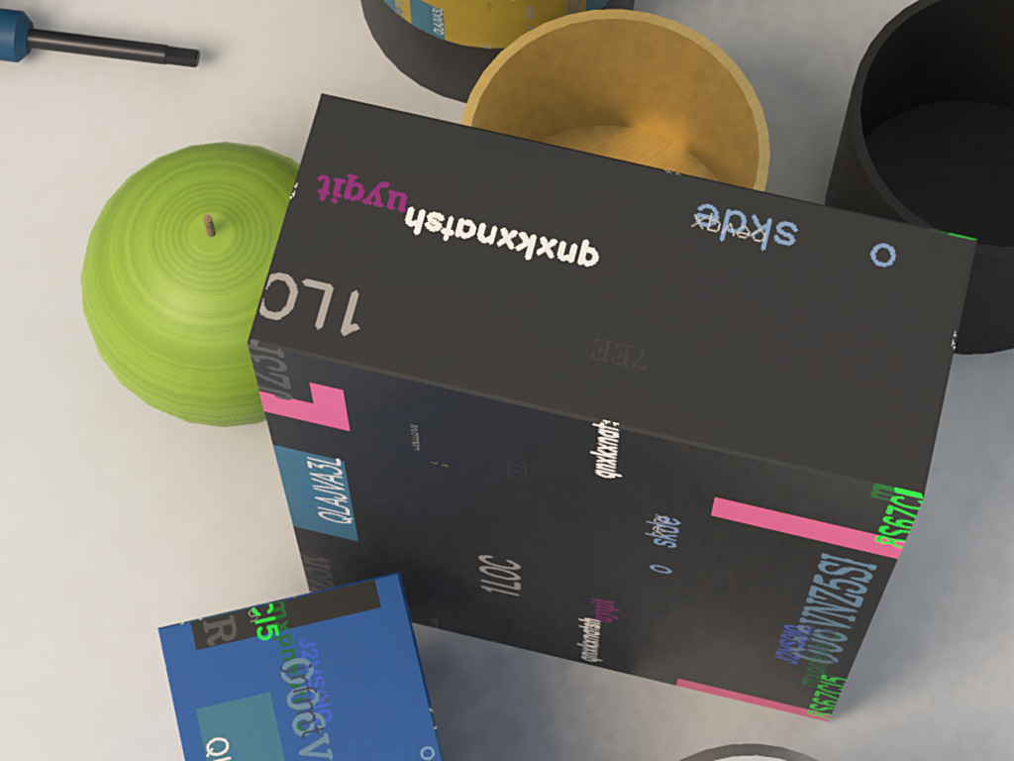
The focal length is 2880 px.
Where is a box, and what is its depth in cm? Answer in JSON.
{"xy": [602, 400], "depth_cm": 63.9}
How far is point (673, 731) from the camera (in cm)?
82.8
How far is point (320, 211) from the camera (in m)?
0.655
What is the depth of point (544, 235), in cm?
65.3
